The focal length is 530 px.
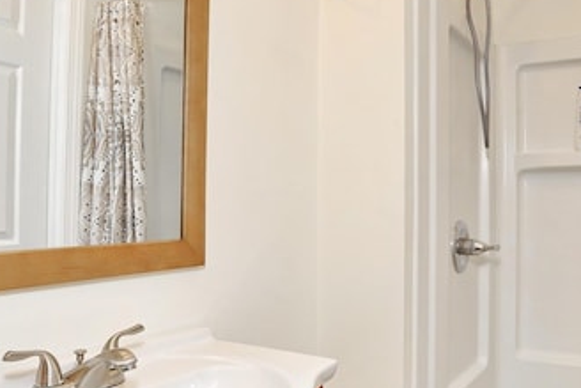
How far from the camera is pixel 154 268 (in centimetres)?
107

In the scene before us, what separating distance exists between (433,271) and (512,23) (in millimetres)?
1221

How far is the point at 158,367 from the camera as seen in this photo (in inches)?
38.3

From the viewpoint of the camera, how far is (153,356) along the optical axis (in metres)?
1.03

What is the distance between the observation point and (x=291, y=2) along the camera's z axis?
1.46m

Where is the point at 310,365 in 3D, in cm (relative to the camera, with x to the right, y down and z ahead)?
(4, 30, 92)

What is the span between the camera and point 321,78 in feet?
5.09

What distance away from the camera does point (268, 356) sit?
0.99 m

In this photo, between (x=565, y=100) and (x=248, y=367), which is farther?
(x=565, y=100)

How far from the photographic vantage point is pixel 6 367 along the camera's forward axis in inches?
34.3

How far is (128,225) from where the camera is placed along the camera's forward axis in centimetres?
106

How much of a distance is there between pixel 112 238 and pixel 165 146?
22 cm

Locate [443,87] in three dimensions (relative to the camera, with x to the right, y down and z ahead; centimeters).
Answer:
(49, -33, 161)

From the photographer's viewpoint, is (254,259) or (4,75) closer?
(4,75)

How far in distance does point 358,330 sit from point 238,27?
85 centimetres

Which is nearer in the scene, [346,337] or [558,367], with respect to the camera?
[346,337]

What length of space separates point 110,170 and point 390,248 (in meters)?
0.72

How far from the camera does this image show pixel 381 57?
4.71ft

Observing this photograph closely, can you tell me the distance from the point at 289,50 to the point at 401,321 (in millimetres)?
786

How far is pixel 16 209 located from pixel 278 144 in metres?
0.65

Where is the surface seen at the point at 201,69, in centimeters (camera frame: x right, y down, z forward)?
(-18, -26, 119)

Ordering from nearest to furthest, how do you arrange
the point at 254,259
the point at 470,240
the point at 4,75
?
the point at 4,75 → the point at 254,259 → the point at 470,240

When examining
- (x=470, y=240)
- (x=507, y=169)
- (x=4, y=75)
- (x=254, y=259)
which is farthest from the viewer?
(x=507, y=169)
